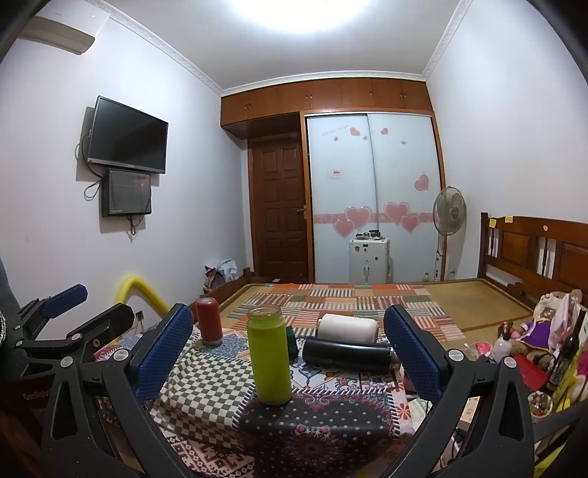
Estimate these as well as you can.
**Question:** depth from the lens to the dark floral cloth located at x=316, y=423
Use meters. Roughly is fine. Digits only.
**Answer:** 0.27

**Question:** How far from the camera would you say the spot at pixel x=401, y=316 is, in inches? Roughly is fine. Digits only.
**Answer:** 4

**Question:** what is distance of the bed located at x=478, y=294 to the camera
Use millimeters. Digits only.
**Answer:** 1047

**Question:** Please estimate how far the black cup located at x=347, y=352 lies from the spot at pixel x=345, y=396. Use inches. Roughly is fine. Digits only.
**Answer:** 4

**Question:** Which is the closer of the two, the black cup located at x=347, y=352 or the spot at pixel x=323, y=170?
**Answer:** black cup located at x=347, y=352

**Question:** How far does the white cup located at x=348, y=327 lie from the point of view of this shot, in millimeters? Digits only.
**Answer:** 471

